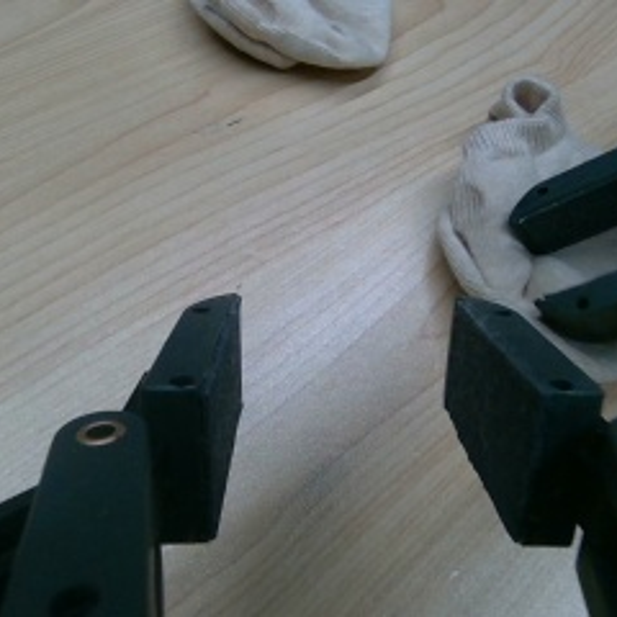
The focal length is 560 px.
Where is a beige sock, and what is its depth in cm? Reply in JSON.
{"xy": [325, 32], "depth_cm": 21.5}
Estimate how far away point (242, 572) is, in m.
0.122
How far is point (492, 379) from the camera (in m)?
0.083
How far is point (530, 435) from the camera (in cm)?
7.2
